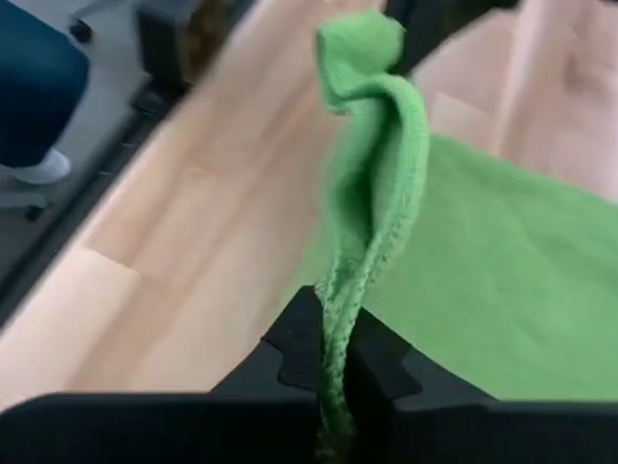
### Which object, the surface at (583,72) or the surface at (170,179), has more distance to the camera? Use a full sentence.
Of the pair the surface at (583,72) and the surface at (170,179), the one farther out is the surface at (583,72).

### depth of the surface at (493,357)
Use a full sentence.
The picture puts the surface at (493,357) at a depth of 215 mm.

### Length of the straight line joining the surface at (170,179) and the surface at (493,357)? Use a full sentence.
The surface at (170,179) and the surface at (493,357) are 190 mm apart.

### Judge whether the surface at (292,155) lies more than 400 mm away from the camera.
nope

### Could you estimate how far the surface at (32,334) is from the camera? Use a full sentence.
The camera sees the surface at (32,334) at a depth of 171 mm.

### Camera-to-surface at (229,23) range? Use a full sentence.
The range from the camera to the surface at (229,23) is 277 mm.

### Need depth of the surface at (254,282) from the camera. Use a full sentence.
The range from the camera to the surface at (254,282) is 204 mm.

